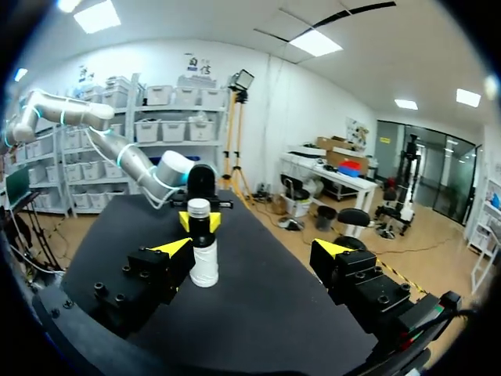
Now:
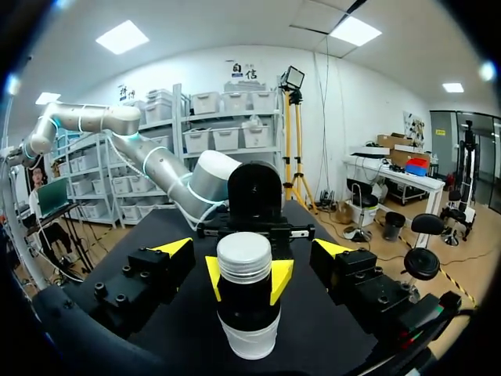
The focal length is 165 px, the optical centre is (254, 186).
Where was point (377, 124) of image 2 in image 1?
[319, 127]
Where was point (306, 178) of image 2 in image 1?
[243, 172]
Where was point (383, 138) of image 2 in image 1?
[323, 140]
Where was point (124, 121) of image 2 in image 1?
[102, 119]
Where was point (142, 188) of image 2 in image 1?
[94, 175]
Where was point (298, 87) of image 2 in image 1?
[246, 88]
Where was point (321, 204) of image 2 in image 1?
[257, 196]
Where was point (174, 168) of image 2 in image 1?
[143, 162]
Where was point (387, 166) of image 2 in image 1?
[321, 165]
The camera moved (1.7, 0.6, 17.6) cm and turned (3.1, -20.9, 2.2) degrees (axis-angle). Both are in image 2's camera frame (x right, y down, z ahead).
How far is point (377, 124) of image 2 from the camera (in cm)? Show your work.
Same point in image 1: (319, 127)
Lens distortion: too large to triangulate
Depth by eye ≈ 207.4 cm
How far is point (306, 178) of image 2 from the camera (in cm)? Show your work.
Same point in image 1: (243, 172)
Lens distortion: small
Without the rotation = (243, 172) rotated by (-3.1, 20.9, -2.2) degrees = (304, 180)
Parallax in x = 304 − 306 = -2 px, too small to triangulate
Depth by eye ≈ 222.5 cm
